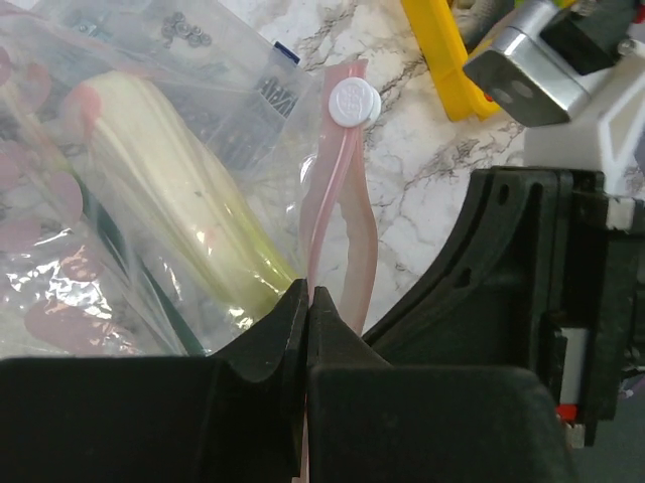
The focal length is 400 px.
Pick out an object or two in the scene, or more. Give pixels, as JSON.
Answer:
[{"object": "long pale green vegetable", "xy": [171, 186]}, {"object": "white slider", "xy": [354, 102]}]

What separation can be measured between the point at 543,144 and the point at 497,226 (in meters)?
0.048

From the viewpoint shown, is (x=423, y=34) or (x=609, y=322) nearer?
(x=609, y=322)

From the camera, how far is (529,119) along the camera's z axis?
6.16 inches

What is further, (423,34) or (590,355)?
(423,34)

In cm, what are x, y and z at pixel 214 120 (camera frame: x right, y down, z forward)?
(-10.1, -11.5, 35.9)

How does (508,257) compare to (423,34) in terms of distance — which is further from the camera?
(423,34)

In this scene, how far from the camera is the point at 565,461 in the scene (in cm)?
3.0

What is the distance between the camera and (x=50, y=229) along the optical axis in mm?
306

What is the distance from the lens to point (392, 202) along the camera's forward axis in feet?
1.411

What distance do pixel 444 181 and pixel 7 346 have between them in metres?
0.439

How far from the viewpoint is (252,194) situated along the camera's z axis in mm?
371

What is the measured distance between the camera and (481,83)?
160 millimetres

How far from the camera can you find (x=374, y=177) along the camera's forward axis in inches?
16.74

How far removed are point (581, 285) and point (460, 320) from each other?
42 mm

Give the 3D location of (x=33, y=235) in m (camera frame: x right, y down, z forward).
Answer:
(-0.225, -0.008, 0.301)

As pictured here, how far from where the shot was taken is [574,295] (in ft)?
0.433

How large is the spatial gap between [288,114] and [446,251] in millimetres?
264
